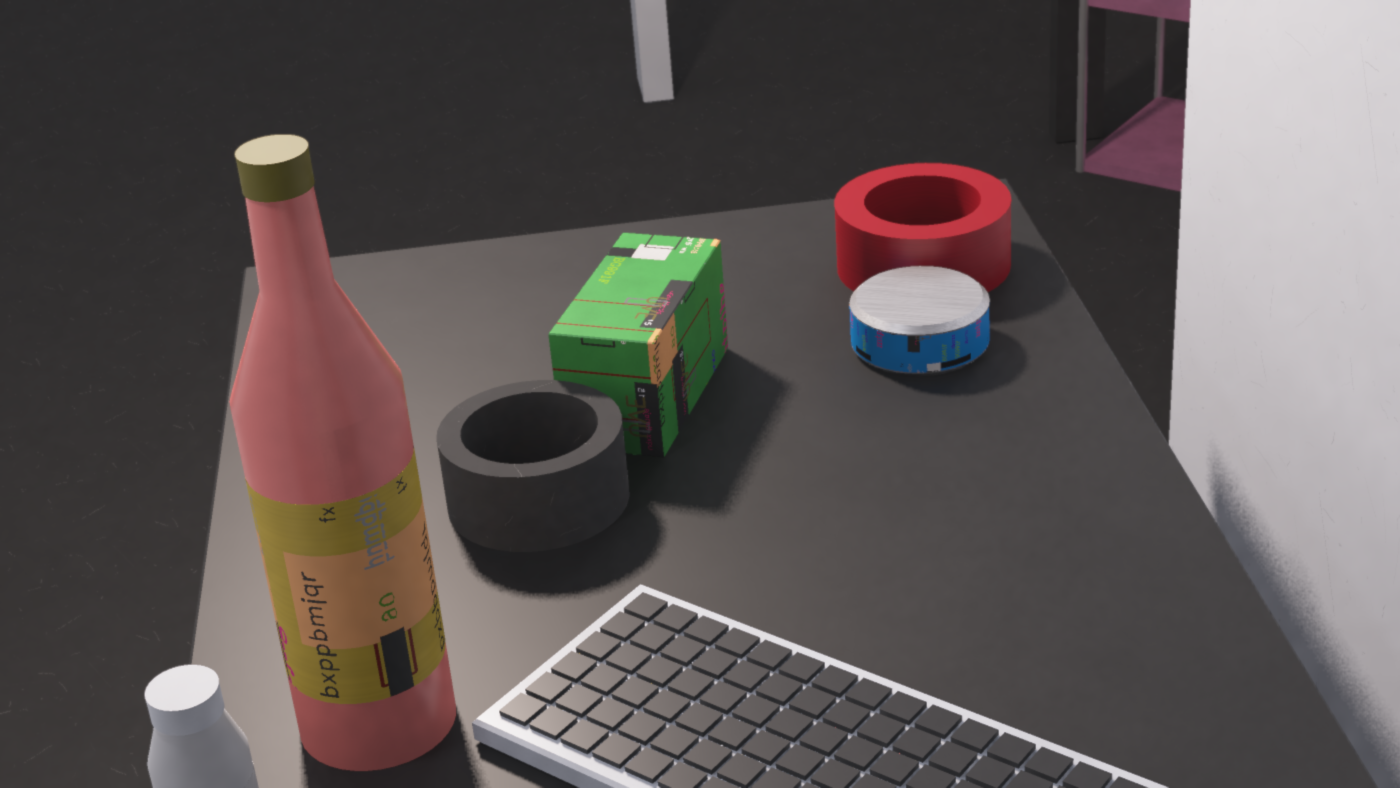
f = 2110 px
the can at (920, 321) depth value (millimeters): 1260
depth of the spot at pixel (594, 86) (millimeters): 3345
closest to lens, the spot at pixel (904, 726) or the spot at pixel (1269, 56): spot at pixel (904, 726)
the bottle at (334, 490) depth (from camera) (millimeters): 915
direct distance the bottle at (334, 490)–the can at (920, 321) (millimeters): 458
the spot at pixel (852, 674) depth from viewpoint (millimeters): 1003
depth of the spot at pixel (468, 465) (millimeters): 1131
